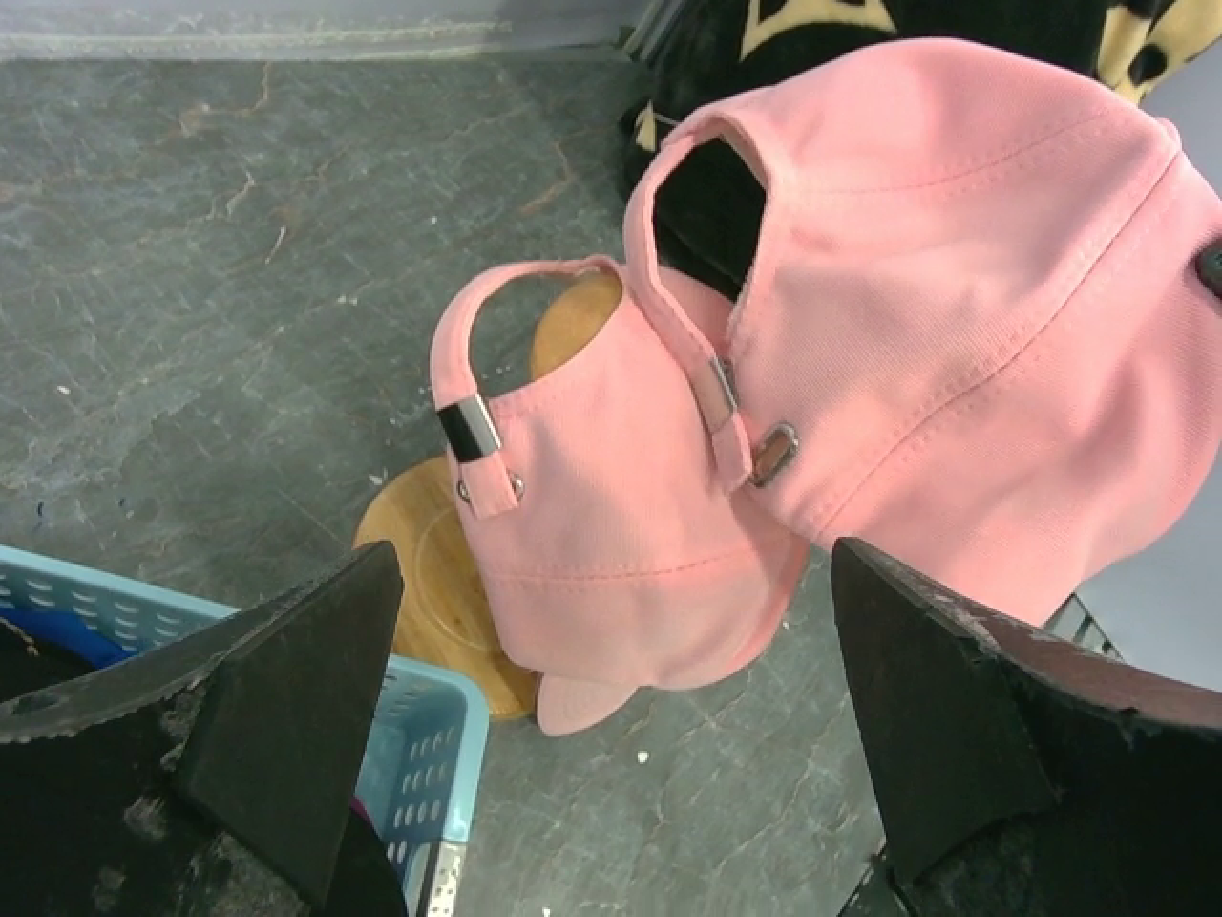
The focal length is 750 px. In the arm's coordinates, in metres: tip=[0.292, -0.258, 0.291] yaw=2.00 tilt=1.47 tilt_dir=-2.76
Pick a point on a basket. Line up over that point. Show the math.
Basket: at (422, 763)
Where the gripper would land: (342, 780)
Gap right in the image ≈ 0.027 m
Gap up in the image ≈ 0.004 m
Image right, in the arm's axes = (cos(yaw), sin(yaw)) = (cos(2.00), sin(2.00)) = (-0.416, 0.909)
Image up, in the arm's axes = (-sin(yaw), cos(yaw)) = (-0.909, -0.416)
Move = gap right × image right + gap up × image up = 0.027 × (-0.416, 0.909) + 0.004 × (-0.909, -0.416) = (-0.015, 0.023) m
Target = tip + move = (0.292, -0.258) + (-0.015, 0.023) = (0.277, -0.235) m
Length of the move = √((-0.015)² + 0.023²) = 0.027 m
Lined up already (within 0.02 m)? 0.027 ≥ 0.02, so no
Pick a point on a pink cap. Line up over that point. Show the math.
Pink cap: at (631, 577)
Where the gripper would land: (342, 780)
Gap right in the image ≈ 0.050 m
Gap up in the image ≈ 0.038 m
Image right, in the arm's axes = (cos(yaw), sin(yaw)) = (cos(2.00), sin(2.00)) = (-0.416, 0.909)
Image up, in the arm's axes = (-sin(yaw), cos(yaw)) = (-0.909, -0.416)
Move = gap right × image right + gap up × image up = 0.050 × (-0.416, 0.909) + 0.038 × (-0.909, -0.416) = (-0.055, 0.030) m
Target = tip + move = (0.292, -0.258) + (-0.055, 0.030) = (0.237, -0.228) m
Length of the move = √((-0.055)² + 0.030²) = 0.063 m
Lined up already (within 0.02 m)? 0.063 ≥ 0.02, so no
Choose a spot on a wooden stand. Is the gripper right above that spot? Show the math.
Wooden stand: at (443, 629)
Where the gripper would land: (342, 780)
Gap right in the image ≈ 0.032 m
Gap up in the image ≈ 0.073 m
Image right, in the arm's axes = (cos(yaw), sin(yaw)) = (cos(2.00), sin(2.00)) = (-0.416, 0.909)
Image up, in the arm's axes = (-sin(yaw), cos(yaw)) = (-0.909, -0.416)
Move = gap right × image right + gap up × image up = 0.032 × (-0.416, 0.909) + 0.073 × (-0.909, -0.416) = (-0.080, -0.001) m
Target = tip + move = (0.292, -0.258) + (-0.080, -0.001) = (0.212, -0.259) m
Length of the move = √((-0.080)² + (-0.001)²) = 0.080 m
Lined up (within 0.02 m)? 0.080 ≥ 0.02, so no
